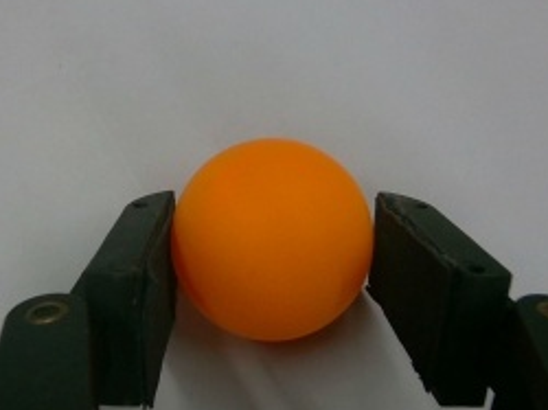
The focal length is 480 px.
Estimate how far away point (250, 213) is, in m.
0.081
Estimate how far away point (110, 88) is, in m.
0.129
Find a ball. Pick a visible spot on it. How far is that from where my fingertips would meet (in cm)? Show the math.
Where the fingertips would meet: at (273, 228), depth ≈ 11.2 cm
Ball: at (272, 237), depth ≈ 8.0 cm
Forward = object depth - fingertip depth = 8.0 - 11.2 = -3.2 cm
Right of the fingertips ≈ -0.3 cm
Down from the fingertips ≈ 0.0 cm
Total distance = √(forward² + right² + down²) = √((-3.2)² + (-0.3)² + 0.0²) = 3.2 cm
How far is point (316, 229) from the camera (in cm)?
8.1
